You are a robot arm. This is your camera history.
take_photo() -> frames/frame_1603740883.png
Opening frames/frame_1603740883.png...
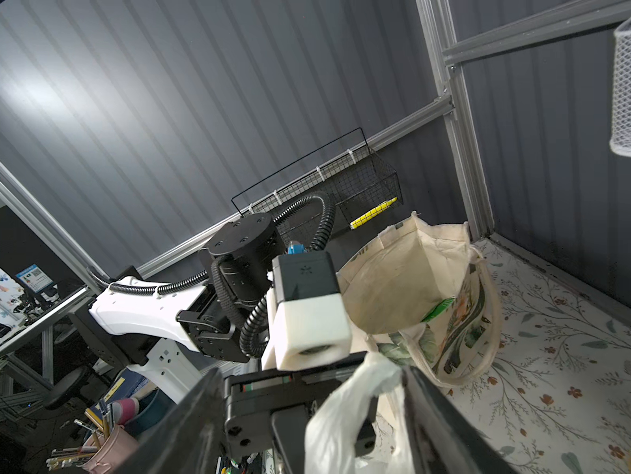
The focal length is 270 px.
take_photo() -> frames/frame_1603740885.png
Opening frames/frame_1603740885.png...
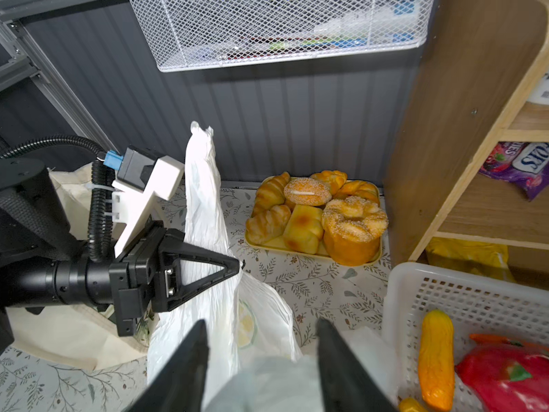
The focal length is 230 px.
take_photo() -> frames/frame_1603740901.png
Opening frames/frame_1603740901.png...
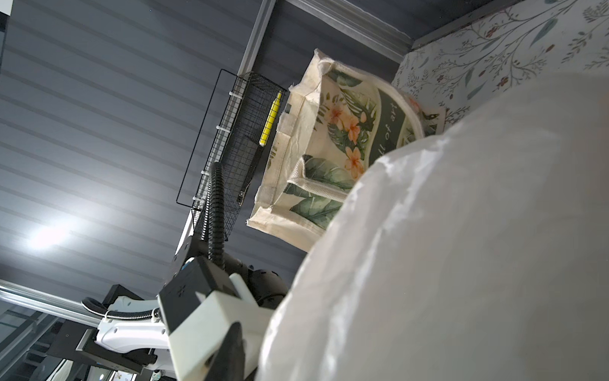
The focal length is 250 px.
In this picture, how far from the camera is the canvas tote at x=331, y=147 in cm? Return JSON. {"value_cm": 32.8}
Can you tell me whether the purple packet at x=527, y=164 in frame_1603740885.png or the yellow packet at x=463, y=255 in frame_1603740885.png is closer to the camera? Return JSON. {"value": "purple packet"}
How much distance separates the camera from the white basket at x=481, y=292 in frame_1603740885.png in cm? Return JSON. {"value_cm": 34.5}
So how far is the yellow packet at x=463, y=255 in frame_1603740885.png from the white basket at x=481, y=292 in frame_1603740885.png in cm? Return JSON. {"value_cm": 10.4}
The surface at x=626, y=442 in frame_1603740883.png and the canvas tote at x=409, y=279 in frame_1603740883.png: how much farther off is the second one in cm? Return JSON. {"value_cm": 23.8}
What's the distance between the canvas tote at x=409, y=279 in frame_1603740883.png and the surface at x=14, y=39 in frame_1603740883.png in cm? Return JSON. {"value_cm": 93.1}
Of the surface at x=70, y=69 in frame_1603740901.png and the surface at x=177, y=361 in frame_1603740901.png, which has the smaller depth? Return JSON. {"value": "surface at x=177, y=361 in frame_1603740901.png"}
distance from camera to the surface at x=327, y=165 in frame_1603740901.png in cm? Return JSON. {"value_cm": 32.6}
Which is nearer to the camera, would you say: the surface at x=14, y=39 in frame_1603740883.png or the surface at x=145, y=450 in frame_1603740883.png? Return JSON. {"value": "surface at x=145, y=450 in frame_1603740883.png"}
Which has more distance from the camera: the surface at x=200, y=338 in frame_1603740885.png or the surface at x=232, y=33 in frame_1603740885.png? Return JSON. {"value": "surface at x=232, y=33 in frame_1603740885.png"}
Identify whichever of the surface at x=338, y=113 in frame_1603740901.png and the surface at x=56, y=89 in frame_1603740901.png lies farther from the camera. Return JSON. {"value": "surface at x=56, y=89 in frame_1603740901.png"}
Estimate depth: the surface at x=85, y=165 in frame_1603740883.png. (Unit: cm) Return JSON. {"value_cm": 61.6}
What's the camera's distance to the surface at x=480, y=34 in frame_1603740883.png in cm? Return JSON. {"value_cm": 49.6}
